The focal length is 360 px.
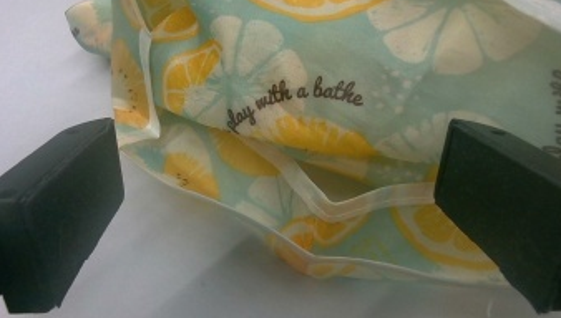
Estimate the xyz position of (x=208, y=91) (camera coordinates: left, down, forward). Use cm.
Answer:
(2.3, -2.1, 11.1)

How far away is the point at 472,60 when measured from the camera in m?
0.10

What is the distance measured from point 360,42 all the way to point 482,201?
51 mm

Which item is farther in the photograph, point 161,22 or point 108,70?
point 108,70

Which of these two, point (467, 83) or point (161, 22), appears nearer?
point (467, 83)

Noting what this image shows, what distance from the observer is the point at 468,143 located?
78 millimetres

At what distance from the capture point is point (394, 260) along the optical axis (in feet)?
0.39

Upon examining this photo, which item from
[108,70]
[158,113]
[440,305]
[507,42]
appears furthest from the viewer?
[108,70]

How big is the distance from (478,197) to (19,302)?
9.3cm

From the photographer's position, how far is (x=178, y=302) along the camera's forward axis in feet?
0.38

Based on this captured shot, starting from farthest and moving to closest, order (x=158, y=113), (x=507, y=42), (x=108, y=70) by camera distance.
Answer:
(x=108, y=70), (x=158, y=113), (x=507, y=42)

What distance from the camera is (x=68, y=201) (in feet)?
0.24

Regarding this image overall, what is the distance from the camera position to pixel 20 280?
0.208ft

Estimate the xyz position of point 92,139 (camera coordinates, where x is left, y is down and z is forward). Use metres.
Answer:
(0.044, -0.004, 0.080)

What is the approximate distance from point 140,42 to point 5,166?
0.09 metres

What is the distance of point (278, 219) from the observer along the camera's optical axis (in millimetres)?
126

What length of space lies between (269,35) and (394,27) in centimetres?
3.5

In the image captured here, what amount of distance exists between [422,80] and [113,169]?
8.4 cm

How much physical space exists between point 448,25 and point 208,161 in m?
0.09

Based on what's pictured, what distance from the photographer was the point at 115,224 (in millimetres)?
133

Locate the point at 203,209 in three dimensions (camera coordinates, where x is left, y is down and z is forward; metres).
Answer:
(0.029, 0.019, 0.135)

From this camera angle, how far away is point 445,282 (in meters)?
0.10
